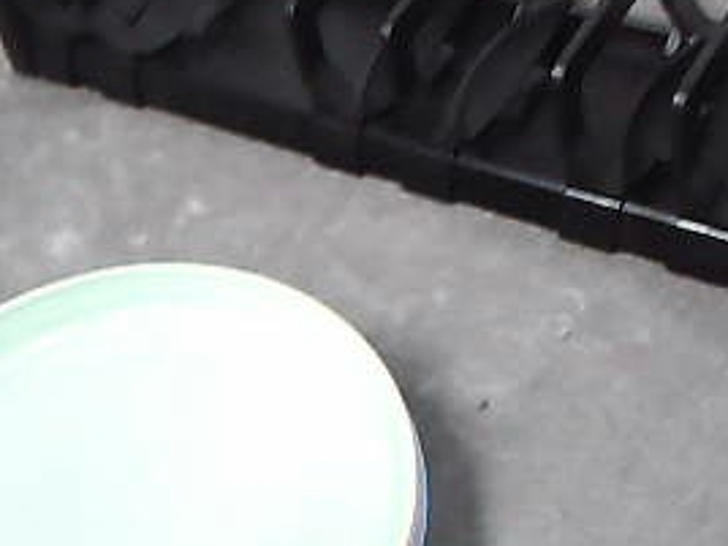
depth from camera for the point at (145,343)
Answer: 466 mm
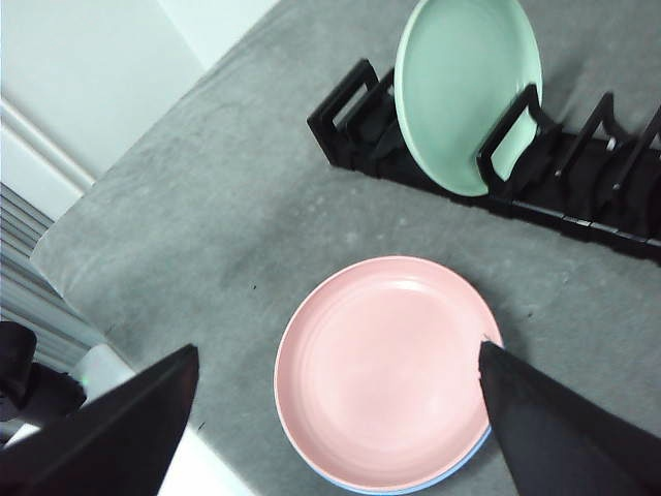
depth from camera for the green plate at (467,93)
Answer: 461 mm
